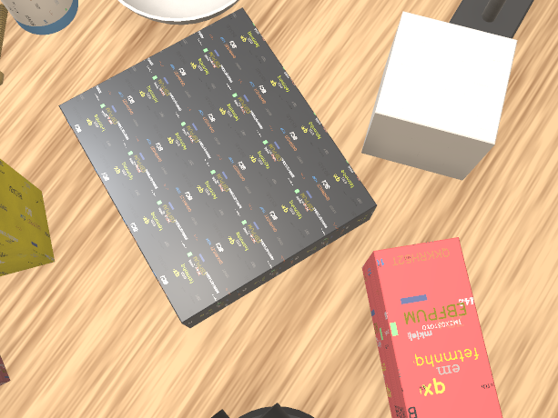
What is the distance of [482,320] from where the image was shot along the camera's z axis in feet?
1.729

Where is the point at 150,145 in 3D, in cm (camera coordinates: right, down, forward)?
(-10.7, -5.3, 51.9)

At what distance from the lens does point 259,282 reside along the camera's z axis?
51.5cm

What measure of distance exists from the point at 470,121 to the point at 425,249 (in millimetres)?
105

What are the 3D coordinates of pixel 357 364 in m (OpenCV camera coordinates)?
(0.065, 0.130, 0.518)

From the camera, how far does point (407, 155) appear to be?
54.3cm

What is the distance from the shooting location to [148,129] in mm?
523

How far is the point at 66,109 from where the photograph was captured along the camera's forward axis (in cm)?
52.8

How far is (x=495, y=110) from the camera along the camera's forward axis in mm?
481

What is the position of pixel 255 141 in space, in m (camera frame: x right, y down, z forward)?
(-0.020, -0.056, 0.520)

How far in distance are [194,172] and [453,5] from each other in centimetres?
30.8

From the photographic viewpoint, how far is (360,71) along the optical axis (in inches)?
23.22

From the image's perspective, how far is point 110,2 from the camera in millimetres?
611

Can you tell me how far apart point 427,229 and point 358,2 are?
23.5 cm

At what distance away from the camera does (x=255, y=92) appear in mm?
532

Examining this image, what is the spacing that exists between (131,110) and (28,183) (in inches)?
4.20
